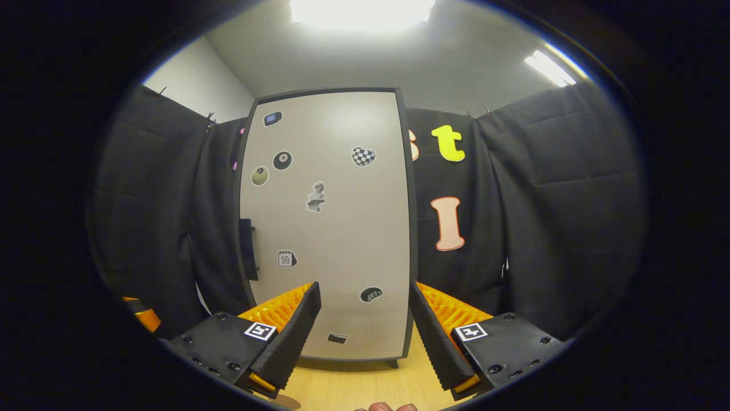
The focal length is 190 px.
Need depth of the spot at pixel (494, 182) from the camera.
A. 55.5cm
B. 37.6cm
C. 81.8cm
C
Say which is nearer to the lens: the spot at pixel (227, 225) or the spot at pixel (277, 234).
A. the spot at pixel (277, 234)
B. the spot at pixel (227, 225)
A
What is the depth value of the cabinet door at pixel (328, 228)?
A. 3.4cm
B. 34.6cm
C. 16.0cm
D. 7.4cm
B
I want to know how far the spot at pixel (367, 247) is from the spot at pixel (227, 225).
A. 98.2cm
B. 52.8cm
A
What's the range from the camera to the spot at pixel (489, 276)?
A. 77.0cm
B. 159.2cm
A
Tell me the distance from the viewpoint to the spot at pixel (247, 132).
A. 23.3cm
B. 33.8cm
B
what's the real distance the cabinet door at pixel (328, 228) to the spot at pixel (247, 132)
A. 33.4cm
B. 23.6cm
A
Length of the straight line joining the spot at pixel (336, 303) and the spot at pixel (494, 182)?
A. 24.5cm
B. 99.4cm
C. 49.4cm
B
